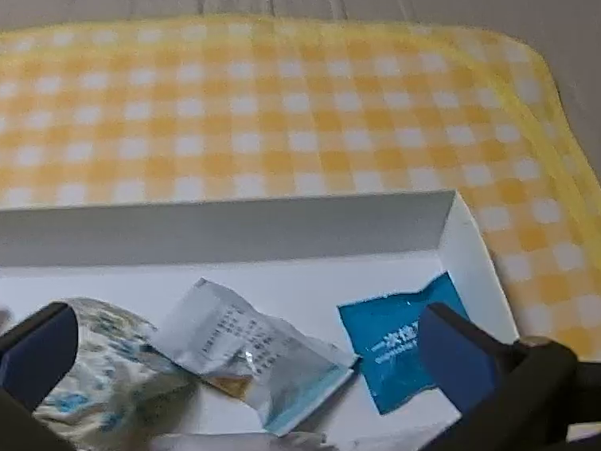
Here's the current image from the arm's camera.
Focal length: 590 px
1. Split the photo with one vertical cut so the floral drawstring pouch and the white printed packet at (x=248, y=343) land in different parts: is the floral drawstring pouch in the right or left part?
(A) left (B) right
(A)
2. Is the left half of the image free of the floral drawstring pouch?
(A) no (B) yes
(A)
3. Which side of the blue packet at (x=400, y=347) would you tap to send it away from the middle of the picture, left or right?
(A) right (B) left
(B)
4. If this photo were rotated 180 degrees, which side of the white printed packet at (x=248, y=343) would the blue packet at (x=400, y=347) be on: left or right?
(A) left (B) right
(A)
